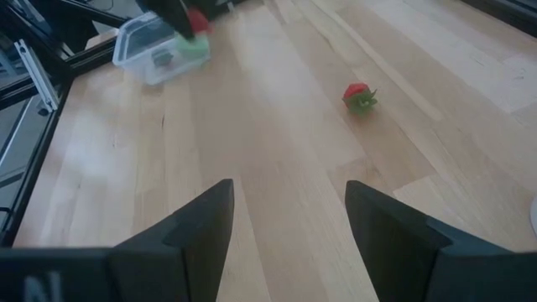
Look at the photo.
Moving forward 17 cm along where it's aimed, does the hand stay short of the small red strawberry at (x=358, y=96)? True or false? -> True
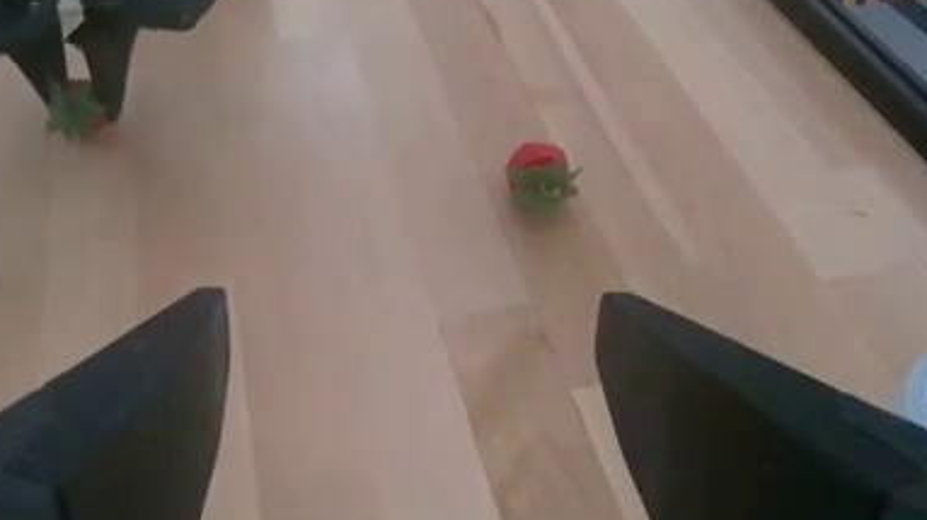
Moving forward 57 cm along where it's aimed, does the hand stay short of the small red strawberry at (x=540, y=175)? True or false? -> False
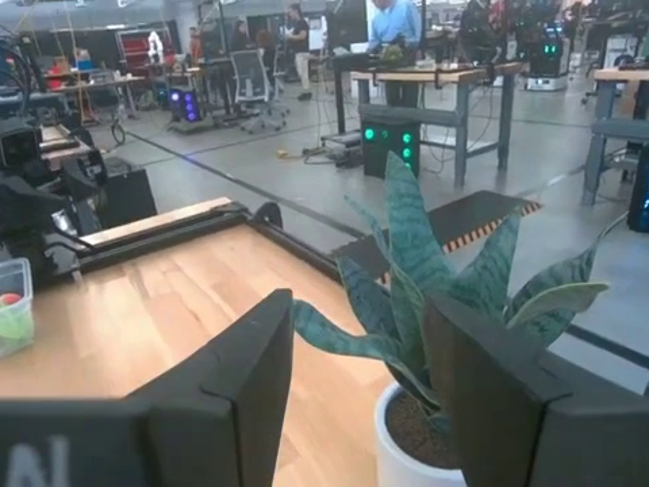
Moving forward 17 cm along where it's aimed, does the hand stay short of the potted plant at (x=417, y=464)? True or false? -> False
